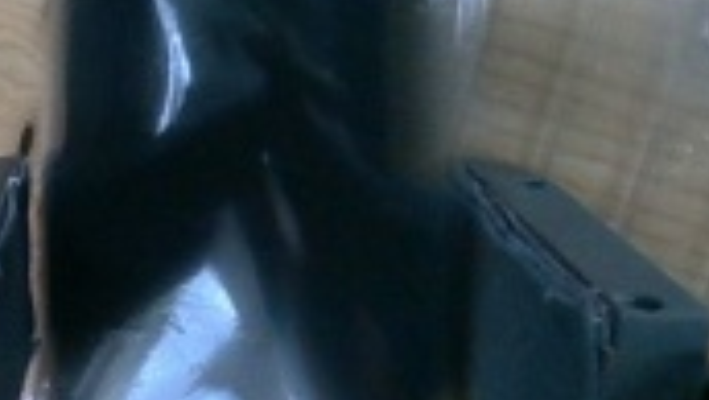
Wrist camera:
**By how much does the camera's distance to the point at (2, 129) exceed its distance to the point at (290, 228) in cm? Format: JSON**
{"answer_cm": 4.2}

**Report the point-to-point distance between the point at (352, 125) and the point at (694, 187). Use cm. Format: JSON**
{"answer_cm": 4.7}

**Estimate how far from the lens the point at (6, 237) is. Use cm. Format: JSON**
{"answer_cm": 8.0}

